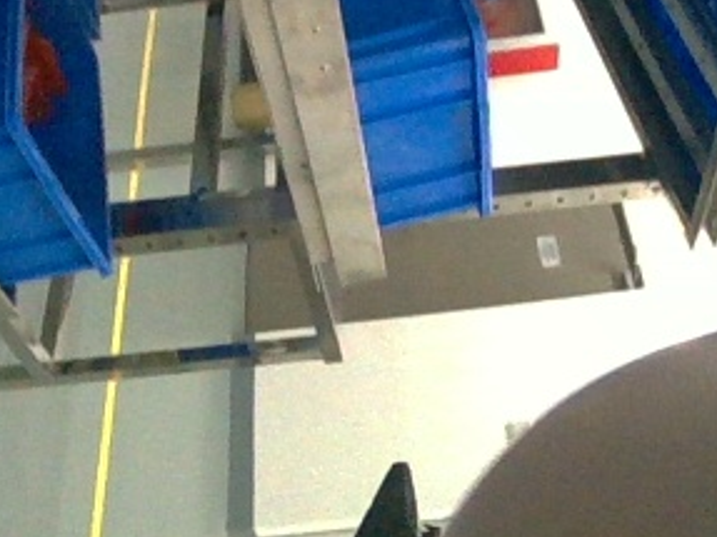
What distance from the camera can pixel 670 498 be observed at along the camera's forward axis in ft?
0.231

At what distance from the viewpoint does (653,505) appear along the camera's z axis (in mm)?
71

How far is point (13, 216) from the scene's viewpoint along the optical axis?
1.415m

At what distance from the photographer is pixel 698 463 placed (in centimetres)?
7.1

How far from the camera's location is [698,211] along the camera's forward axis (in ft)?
4.568

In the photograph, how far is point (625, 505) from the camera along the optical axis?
7.1 cm

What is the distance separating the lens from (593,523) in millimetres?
72

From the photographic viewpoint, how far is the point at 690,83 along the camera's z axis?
1429 mm

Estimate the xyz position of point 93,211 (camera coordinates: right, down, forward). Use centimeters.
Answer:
(-40.5, -8.8, 156.9)

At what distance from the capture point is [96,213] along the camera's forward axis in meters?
1.564
